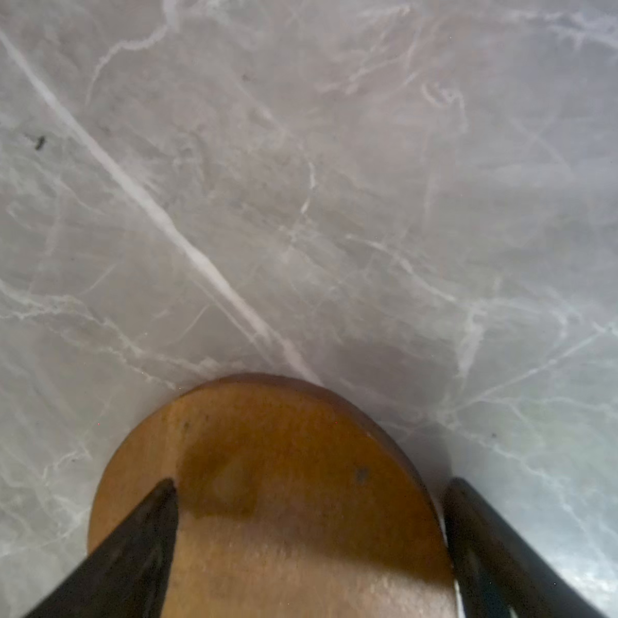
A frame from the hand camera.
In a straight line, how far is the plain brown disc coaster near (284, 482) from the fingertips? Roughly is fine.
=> 1cm
